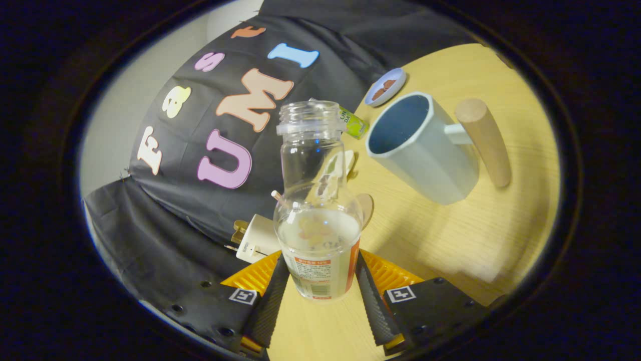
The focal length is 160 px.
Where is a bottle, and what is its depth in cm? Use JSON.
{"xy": [317, 212], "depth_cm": 9.4}
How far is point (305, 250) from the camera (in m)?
0.095
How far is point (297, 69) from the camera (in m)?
0.615
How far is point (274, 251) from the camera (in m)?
0.364
